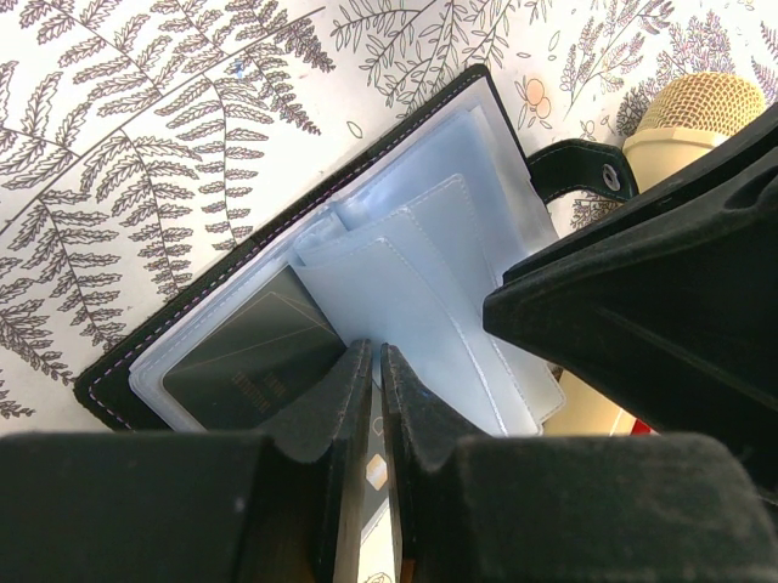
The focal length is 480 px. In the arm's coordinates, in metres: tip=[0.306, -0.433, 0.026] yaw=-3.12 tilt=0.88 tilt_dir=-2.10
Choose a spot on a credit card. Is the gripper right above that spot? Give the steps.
Credit card: at (375, 510)
Spot straight below the gripper: (374, 353)
Offset right in the image ~ 0.003 m
Offset up in the image ~ -0.057 m
Image right, in the arm's axes = (cos(yaw), sin(yaw)) = (cos(-3.12), sin(-3.12)) = (-1.000, -0.022)
Image up, in the arm's axes = (-sin(yaw), cos(yaw)) = (0.022, -1.000)
Move = offset right * image right + offset up * image up = 0.003 * (-1.000, -0.022) + (-0.057) * (0.022, -1.000) = (-0.004, 0.057) m
Target = tip + move = (0.306, -0.433) + (-0.004, 0.057) = (0.302, -0.376) m
Length of the move = sqrt((-0.004)**2 + 0.057**2) = 0.057 m
Lined up (within 0.02 m)? 0.057 >= 0.02, so no
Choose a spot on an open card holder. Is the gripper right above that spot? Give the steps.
Open card holder: at (413, 279)
Spot straight below the gripper: (374, 353)
Offset right in the image ~ 0.015 m
Offset up in the image ~ 0.022 m
Image right, in the arm's axes = (cos(yaw), sin(yaw)) = (cos(-3.12), sin(-3.12)) = (-1.000, -0.022)
Image up, in the arm's axes = (-sin(yaw), cos(yaw)) = (0.022, -1.000)
Move = offset right * image right + offset up * image up = 0.015 * (-1.000, -0.022) + 0.022 * (0.022, -1.000) = (-0.015, -0.022) m
Target = tip + move = (0.306, -0.433) + (-0.015, -0.022) = (0.291, -0.455) m
Length of the move = sqrt((-0.015)**2 + (-0.022)**2) = 0.027 m
Lined up (within 0.02 m)? 0.027 >= 0.02, so no
